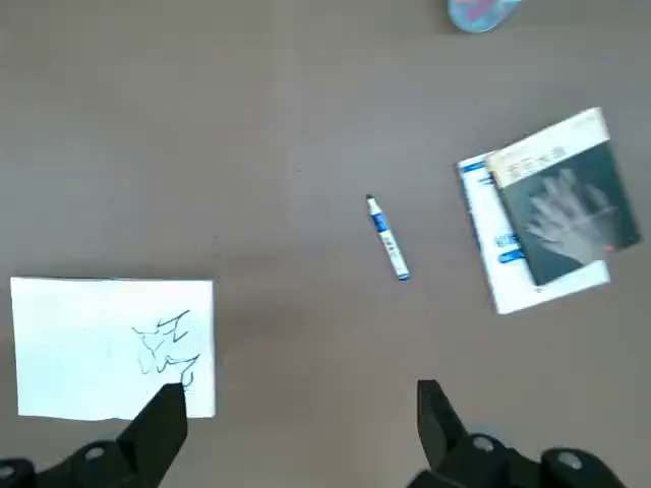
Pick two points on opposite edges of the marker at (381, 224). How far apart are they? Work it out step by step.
True size ≈ 13.8 cm
Opposite edges: (368, 194), (405, 280)
Size in the image = √((405 − 368)² + (280 − 194)²) = 94 px
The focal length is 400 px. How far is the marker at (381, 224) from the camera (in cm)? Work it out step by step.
Distance = focal length × true size ÷ size in the image = 400 × 13.8 ÷ 94 = 58.7 cm
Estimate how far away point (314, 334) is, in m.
0.596
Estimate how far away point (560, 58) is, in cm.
56.8
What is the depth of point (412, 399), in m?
0.610
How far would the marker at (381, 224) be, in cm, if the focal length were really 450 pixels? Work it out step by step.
Distance = focal length × true size ÷ size in the image = 450 × 13.8 ÷ 94 = 66.1 cm
